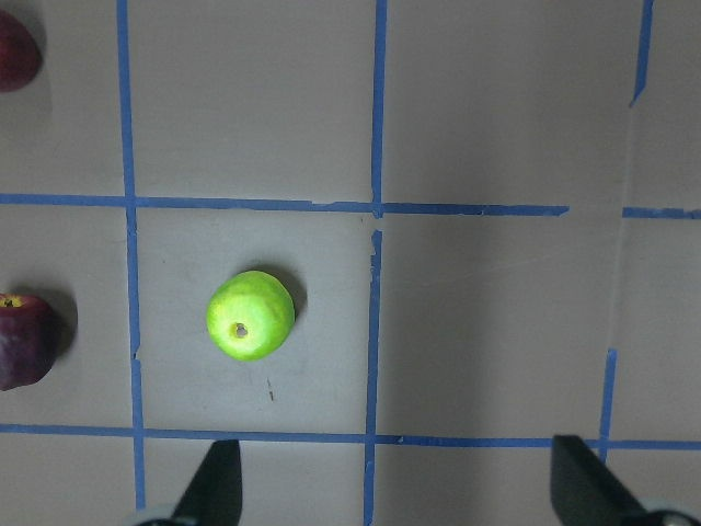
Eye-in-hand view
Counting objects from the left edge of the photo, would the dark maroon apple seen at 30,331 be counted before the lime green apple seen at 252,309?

yes

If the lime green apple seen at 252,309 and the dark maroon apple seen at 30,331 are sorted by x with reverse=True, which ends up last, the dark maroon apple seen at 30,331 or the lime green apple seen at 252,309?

the dark maroon apple

